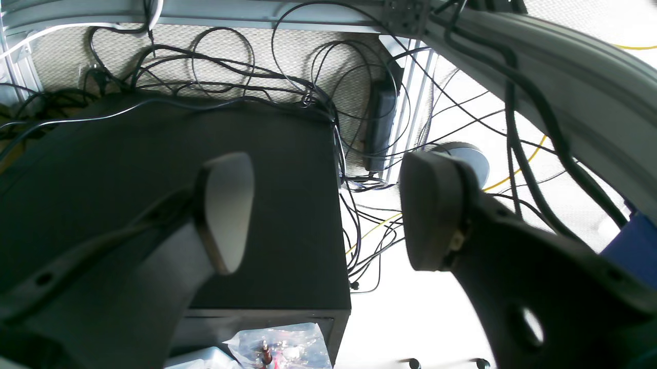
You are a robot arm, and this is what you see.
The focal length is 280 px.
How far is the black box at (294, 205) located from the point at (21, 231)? About 29.3 cm
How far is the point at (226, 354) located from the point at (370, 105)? About 52.7 cm
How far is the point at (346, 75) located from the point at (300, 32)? About 12.5 cm
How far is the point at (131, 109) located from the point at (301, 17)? About 35.9 cm
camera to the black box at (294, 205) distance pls About 36.8 cm
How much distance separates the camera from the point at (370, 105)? About 62.5 cm
